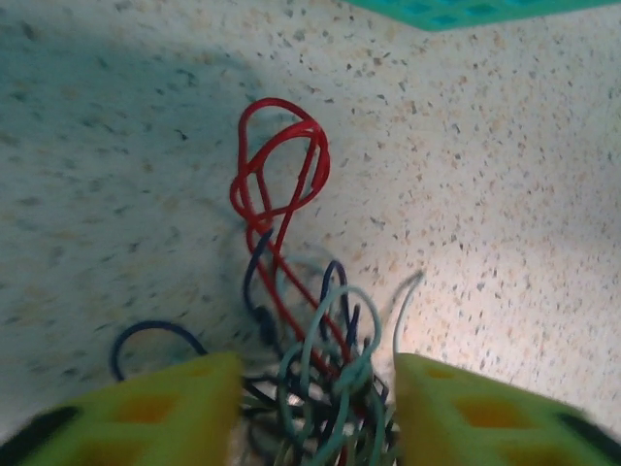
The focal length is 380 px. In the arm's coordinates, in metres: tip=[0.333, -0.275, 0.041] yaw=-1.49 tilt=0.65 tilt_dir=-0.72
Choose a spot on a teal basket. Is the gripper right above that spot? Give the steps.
Teal basket: pixel (430, 15)
Where the gripper would land: (274, 340)
Offset right in the image ~ 0.043 m
Offset up in the image ~ 0.100 m
Image right, in the arm's axes = (cos(yaw), sin(yaw)) = (cos(-1.49), sin(-1.49)) = (0.081, -0.997)
Image up, in the arm's axes = (-sin(yaw), cos(yaw)) = (0.997, 0.081)
Move = offset right * image right + offset up * image up = 0.043 * (0.081, -0.997) + 0.100 * (0.997, 0.081) = (0.103, -0.035) m
New position = tip + move = (0.333, -0.275) + (0.103, -0.035) = (0.436, -0.310) m
Length of the move = sqrt(0.103**2 + (-0.035)**2) = 0.109 m
Lined up (within 0.02 m)? 0.109 >= 0.02, so no
